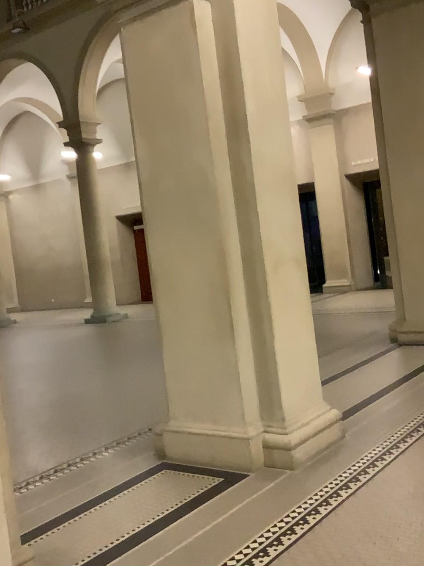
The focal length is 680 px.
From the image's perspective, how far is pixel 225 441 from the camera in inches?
175

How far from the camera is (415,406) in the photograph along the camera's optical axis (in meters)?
5.06

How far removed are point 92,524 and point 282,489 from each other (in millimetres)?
1079

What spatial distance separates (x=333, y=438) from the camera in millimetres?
4649

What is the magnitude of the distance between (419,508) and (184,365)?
1771 mm

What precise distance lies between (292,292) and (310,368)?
549mm

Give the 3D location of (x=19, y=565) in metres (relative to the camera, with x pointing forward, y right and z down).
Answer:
(3.07, -0.87, 1.26)

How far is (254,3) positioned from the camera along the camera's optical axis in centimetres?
445

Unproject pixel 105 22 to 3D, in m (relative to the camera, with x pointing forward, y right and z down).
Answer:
(4.68, -0.75, -1.83)

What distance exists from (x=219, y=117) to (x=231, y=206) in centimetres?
57

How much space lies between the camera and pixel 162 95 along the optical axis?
14.5 feet

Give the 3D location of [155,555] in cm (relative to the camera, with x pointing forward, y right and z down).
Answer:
(323, -27, 128)

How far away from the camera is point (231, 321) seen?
14.5 feet

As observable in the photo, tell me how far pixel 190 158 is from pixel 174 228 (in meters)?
0.48

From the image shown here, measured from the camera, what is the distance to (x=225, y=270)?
14.3ft

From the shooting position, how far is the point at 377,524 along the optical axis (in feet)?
10.8

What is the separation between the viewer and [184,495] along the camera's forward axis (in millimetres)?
3982
